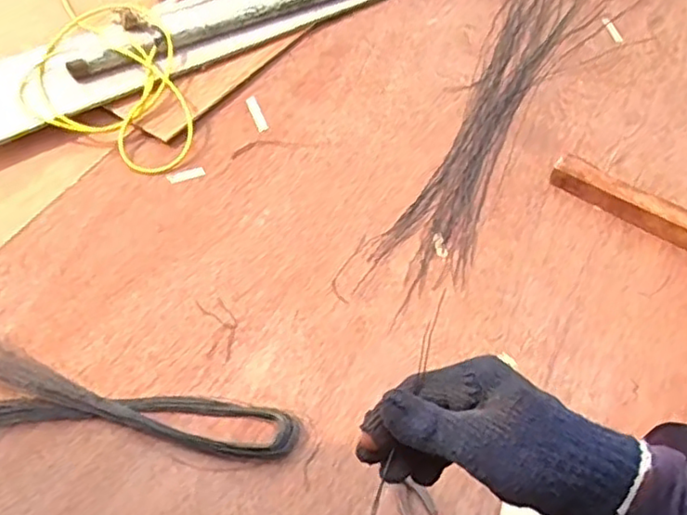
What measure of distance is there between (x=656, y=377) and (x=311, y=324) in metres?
0.524

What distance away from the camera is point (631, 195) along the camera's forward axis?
1088 millimetres

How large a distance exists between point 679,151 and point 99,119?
1.040 m

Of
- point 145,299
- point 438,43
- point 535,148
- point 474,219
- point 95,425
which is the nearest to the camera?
point 95,425

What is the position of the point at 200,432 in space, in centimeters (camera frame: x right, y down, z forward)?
(-18.5, 23.1, 86.8)

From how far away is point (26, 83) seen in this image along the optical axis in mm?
1209

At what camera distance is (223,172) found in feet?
3.830

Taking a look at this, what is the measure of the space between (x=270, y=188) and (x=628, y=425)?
0.685 m

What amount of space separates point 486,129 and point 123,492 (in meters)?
0.861

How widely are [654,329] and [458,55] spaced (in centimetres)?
69.2

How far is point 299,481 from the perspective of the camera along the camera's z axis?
837mm

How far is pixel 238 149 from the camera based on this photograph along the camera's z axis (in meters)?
1.198

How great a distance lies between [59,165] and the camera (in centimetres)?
115.0

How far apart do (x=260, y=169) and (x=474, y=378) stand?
2.814ft

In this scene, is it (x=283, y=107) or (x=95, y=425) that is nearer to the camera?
(x=95, y=425)

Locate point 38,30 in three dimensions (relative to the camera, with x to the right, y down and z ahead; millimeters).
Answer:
(-597, -446, 1381)

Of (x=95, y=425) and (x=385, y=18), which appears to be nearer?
(x=95, y=425)

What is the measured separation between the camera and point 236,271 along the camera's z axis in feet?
3.390

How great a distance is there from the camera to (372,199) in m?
1.117

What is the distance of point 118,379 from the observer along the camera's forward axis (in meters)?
0.923

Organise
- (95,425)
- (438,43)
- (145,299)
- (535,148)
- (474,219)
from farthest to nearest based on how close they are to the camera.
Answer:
(438,43)
(535,148)
(474,219)
(145,299)
(95,425)

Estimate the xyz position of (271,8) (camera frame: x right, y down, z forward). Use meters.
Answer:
(-0.142, -0.503, 1.381)

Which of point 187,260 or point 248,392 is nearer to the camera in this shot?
point 248,392
